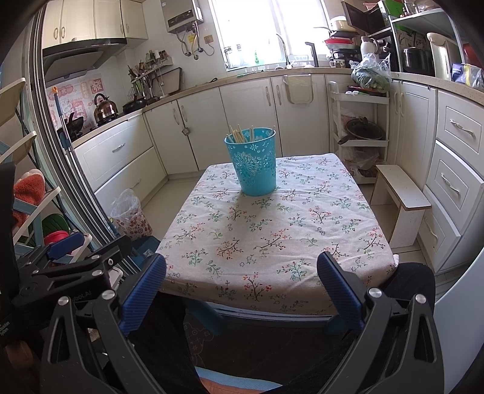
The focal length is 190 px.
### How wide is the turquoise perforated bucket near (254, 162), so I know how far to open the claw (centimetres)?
11

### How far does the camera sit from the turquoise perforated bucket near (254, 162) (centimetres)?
44

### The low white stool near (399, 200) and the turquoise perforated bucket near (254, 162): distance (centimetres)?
67

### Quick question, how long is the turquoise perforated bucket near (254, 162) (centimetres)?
20

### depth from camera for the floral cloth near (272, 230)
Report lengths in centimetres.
39

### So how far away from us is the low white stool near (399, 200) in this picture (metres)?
0.59

